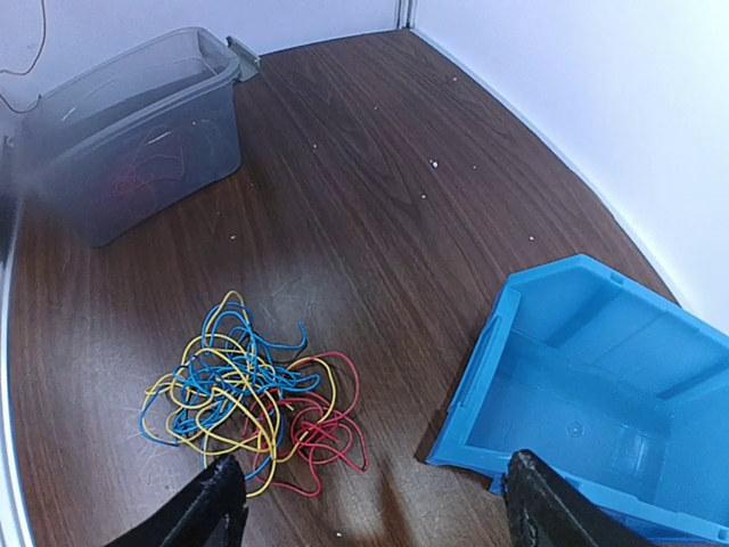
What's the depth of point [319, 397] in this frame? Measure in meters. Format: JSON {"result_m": 0.285}
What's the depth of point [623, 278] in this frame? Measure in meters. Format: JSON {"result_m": 0.225}
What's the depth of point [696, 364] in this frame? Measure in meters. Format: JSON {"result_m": 0.230}
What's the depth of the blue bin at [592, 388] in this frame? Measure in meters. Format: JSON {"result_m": 0.294}
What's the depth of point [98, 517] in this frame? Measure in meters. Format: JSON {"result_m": 0.215}
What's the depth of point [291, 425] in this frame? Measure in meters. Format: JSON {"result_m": 0.274}
